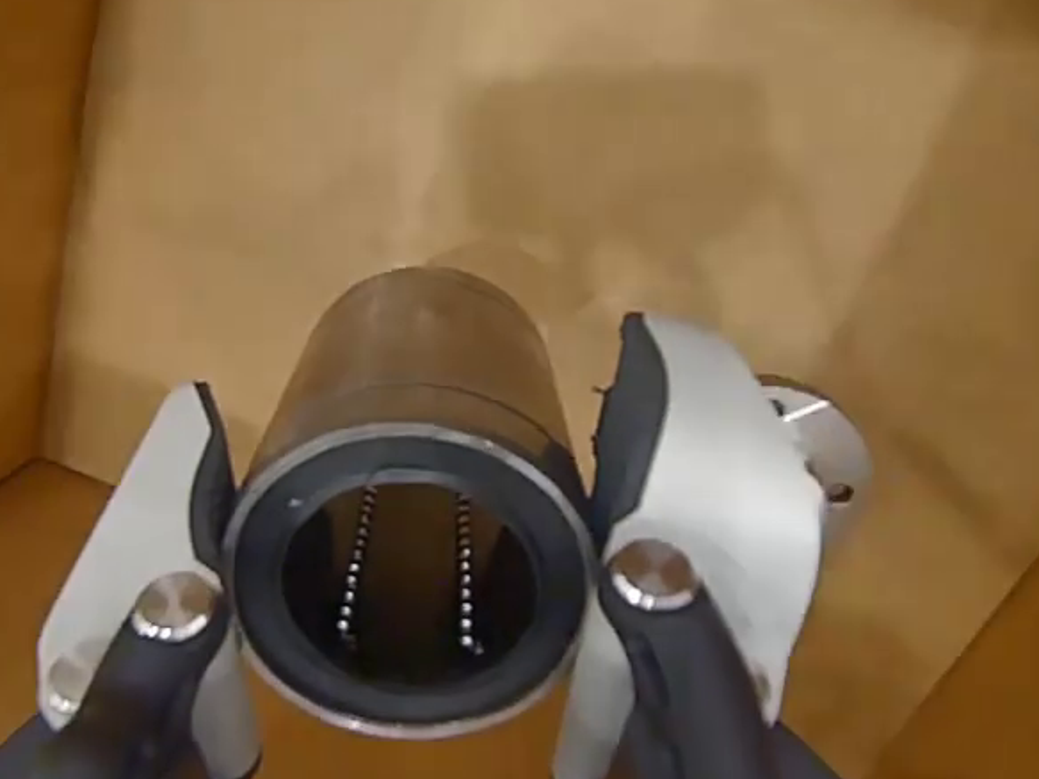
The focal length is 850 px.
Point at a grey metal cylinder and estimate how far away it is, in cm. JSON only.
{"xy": [411, 516], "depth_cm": 12.0}
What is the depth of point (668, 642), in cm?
8.1
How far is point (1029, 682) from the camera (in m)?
0.210
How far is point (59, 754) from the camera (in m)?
0.072
